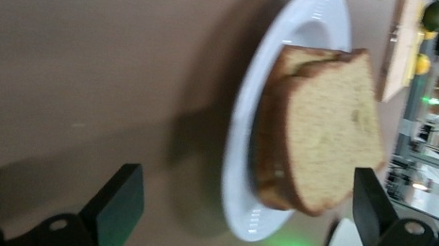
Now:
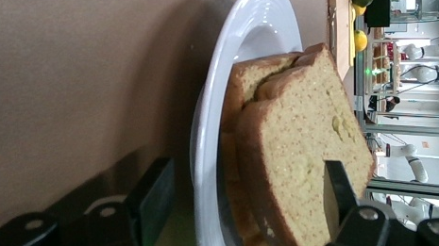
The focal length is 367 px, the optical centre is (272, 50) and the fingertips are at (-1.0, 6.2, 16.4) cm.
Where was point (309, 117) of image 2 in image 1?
[333, 101]
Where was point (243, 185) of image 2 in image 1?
[268, 138]
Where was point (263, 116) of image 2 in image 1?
[295, 87]
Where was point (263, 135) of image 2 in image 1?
[291, 100]
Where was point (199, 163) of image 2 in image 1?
[237, 109]
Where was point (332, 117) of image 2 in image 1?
[354, 109]
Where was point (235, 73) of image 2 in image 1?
[284, 52]
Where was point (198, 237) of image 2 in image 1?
[223, 163]
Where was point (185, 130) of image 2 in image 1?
[236, 85]
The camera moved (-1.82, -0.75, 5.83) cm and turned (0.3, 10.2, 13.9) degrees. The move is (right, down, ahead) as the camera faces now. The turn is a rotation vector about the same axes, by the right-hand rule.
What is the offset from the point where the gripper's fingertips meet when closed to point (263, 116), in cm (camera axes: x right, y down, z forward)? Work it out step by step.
Same point in image 1: (295, 87)
Lens distortion: small
With the camera's turn undone = (295, 87) rotated by (-0.3, -10.2, -13.9) degrees = (239, 90)
Shift in y = 90 − 116 = -26 px
Pixels from centre = 90 − 50 = 40 px
Depth = (focal length × move down − pixels from centre × move ahead) / shift = (367 × (-0.75) − 40 × 5.83) / (-26) = (-275.25 − 233.2) / (-26) = -508.45 / (-26) = 19.6 cm
Right of the camera = (x − centre x) × depth / focal length = (263 − 272) × 19.6 / 367 = -0.5 cm
Down from the camera = (y − centre y) × depth / focal length = (116 − 50) × 19.6 / 367 = 3.5 cm
From the fingertips = (right, down, depth) − fingertips = (-0.5, 3.5, 19.6) − (-1.0, 6.2, 16.4) = (0.5, -2.7, 3.2) cm
Would closing now pinch that exact spot? no
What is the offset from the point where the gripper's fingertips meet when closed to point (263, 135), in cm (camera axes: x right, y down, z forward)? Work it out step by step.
Same point in image 1: (291, 100)
Lens distortion: small
With the camera's turn undone = (291, 100) rotated by (-0.3, -10.2, -13.9) degrees = (238, 104)
Shift in y = 104 − 135 = -31 px
Pixels from centre = 104 − 50 = 54 px
Depth = (focal length × move down − pixels from centre × move ahead) / shift = (367 × (-0.75) − 54 × 5.83) / (-31) = (-275.25 − 314.82) / (-31) = -590.07 / (-31) = 19.0 cm
Right of the camera = (x − centre x) × depth / focal length = (263 − 272) × 19.0 / 367 = -0.5 cm
Down from the camera = (y − centre y) × depth / focal length = (135 − 50) × 19.0 / 367 = 4.4 cm
From the fingertips = (right, down, depth) − fingertips = (-0.5, 4.4, 19.0) − (-1.0, 6.2, 16.4) = (0.5, -1.8, 2.6) cm
Would closing now pinch that exact spot? no
